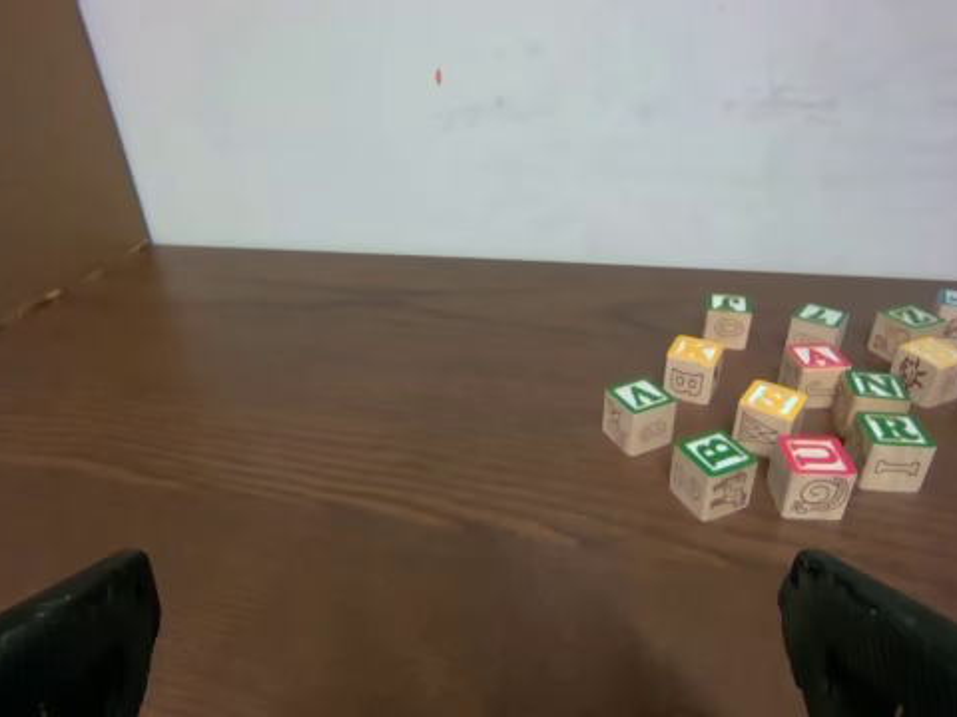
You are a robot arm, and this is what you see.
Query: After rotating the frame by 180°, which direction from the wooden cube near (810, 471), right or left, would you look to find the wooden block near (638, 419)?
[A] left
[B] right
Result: B
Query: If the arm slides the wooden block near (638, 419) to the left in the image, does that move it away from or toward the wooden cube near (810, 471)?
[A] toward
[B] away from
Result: B
